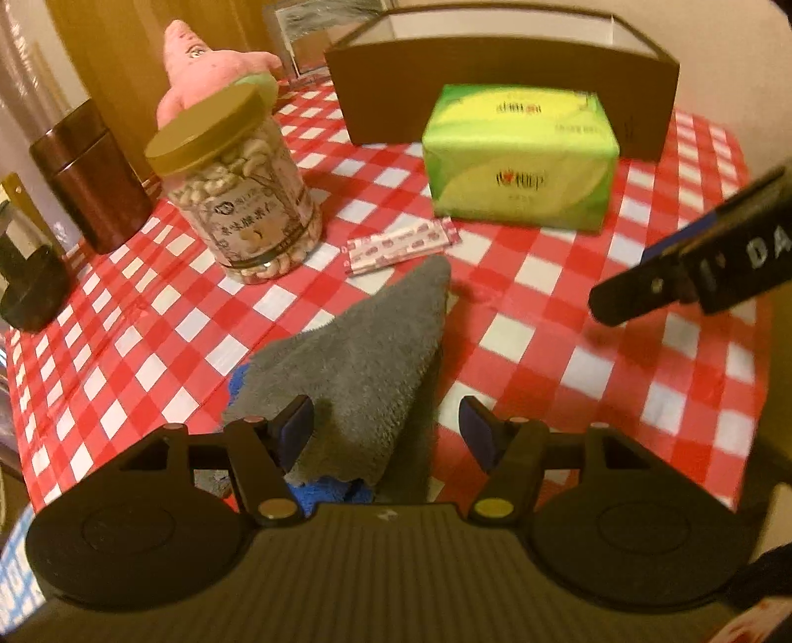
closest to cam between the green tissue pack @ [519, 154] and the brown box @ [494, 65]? green tissue pack
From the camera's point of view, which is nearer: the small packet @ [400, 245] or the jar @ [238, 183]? jar
